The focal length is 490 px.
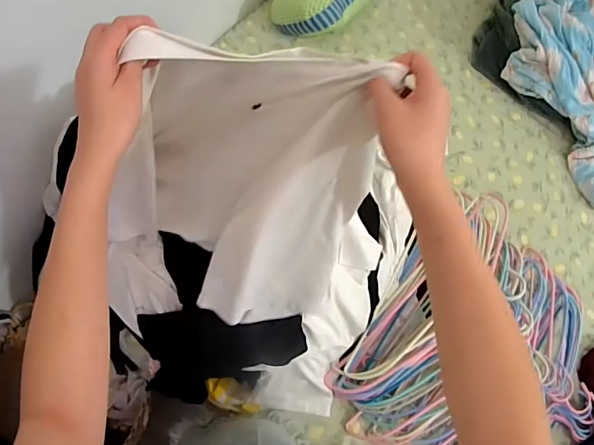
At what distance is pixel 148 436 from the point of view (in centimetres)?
123.7

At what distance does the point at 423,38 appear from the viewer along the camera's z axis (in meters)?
1.131

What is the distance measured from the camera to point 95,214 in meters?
0.342

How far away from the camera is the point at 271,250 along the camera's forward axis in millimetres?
514

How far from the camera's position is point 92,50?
1.139 feet

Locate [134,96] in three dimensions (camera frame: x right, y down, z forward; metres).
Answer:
(-0.126, -0.099, 0.353)

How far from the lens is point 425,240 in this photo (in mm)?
349

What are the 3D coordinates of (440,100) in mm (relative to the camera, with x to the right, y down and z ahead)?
(108, -92, 346)

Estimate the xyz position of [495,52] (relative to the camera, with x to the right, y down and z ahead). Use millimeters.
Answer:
(498, -433, 1096)

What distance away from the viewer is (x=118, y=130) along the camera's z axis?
0.347m

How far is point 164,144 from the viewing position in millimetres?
603

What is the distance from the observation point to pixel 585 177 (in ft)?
3.286

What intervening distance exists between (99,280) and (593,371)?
93.5cm
